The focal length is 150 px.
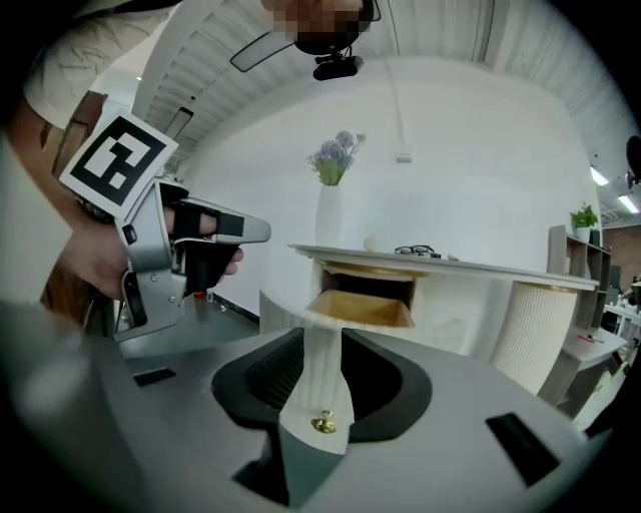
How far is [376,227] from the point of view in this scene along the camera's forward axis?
0.817m

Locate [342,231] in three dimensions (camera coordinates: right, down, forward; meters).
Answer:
(0.127, -0.131, 0.899)

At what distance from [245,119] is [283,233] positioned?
167.4 centimetres

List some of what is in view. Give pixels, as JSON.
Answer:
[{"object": "drawer", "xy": [366, 306]}]

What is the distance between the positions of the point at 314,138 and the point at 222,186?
46.38 inches

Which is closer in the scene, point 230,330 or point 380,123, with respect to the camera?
point 380,123

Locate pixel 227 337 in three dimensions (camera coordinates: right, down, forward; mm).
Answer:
(-701, 631, 952)

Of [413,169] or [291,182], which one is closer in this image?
[413,169]

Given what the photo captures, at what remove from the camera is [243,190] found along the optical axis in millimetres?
1296

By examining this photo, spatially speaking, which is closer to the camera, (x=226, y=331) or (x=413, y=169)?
(x=413, y=169)

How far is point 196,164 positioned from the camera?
6.244 ft

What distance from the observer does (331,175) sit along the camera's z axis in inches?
15.17

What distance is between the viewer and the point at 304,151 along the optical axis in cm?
102.1

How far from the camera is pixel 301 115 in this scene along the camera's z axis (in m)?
1.046

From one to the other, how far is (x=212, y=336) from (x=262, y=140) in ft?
5.821

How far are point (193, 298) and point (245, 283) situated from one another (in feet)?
2.858

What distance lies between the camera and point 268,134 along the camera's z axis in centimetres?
119.5

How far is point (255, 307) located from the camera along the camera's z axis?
1.199m
